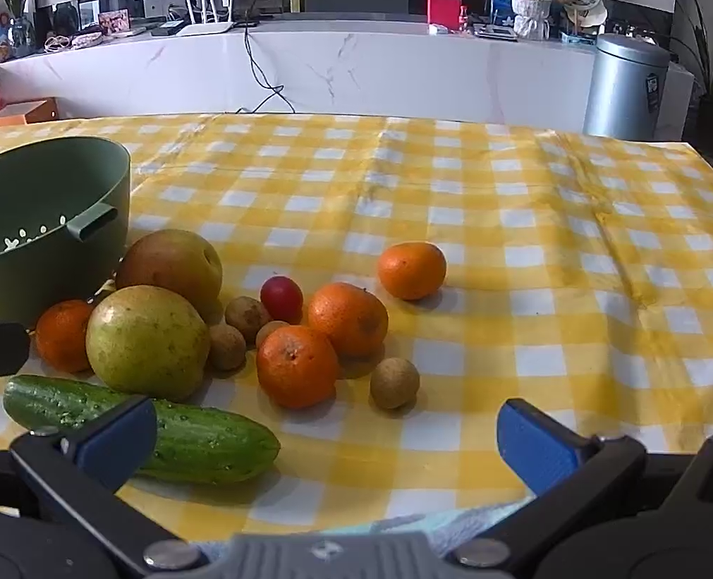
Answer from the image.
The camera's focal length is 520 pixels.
Tell me the distance between the yellow-green pear seen at (147, 340) and the cucumber seen at (195, 439). [centimetres] Return JSON. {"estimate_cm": 5.8}
What's the z-distance of the cucumber seen at (195, 439) from the camera, in centimetres? Return JSON. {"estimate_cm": 22.4}
what depth is the yellow-green pear seen at (147, 340) at
[centimetres] Return JSON. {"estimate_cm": 24.9}
For this image, determine the depth of the green colander seen at (16, 230). [centimetres] Return JSON. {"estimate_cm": 40.5}
Say the depth of pixel (625, 89). [centimetres] Return JSON. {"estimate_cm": 137.9}
Estimate depth: pixel (165, 205). [centimetres] Return JSON. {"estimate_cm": 46.4}
Compare the depth of pixel (94, 66) and pixel (639, 122). Which is farther? Return JSON. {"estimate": "pixel (94, 66)"}
closer to camera: pixel (493, 474) or pixel (587, 38)? Return JSON. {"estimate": "pixel (493, 474)"}
